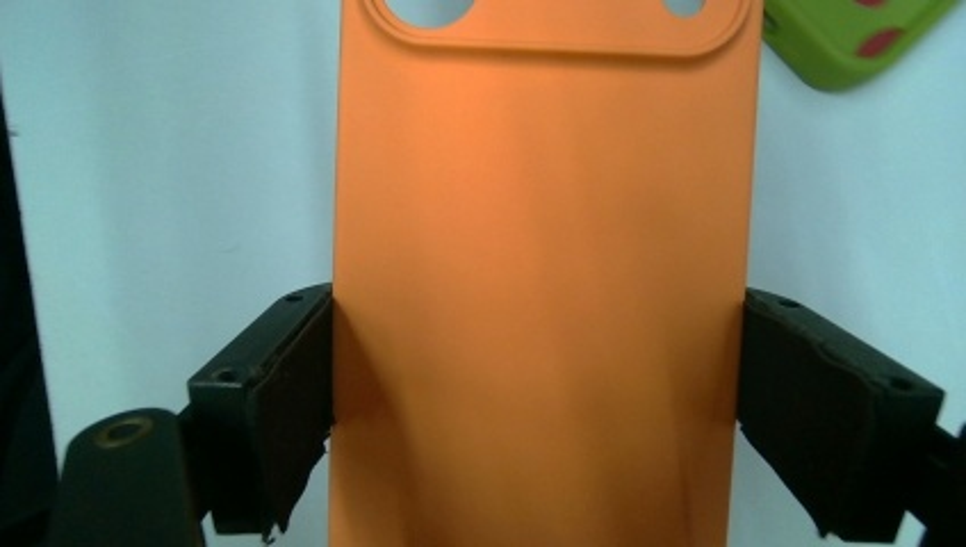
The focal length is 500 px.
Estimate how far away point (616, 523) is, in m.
0.081
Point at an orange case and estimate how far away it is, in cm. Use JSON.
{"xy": [547, 119], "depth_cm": 7.8}
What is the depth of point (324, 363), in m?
0.077
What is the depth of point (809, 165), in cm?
16.3
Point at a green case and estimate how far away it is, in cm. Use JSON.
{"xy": [839, 39], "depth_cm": 15.3}
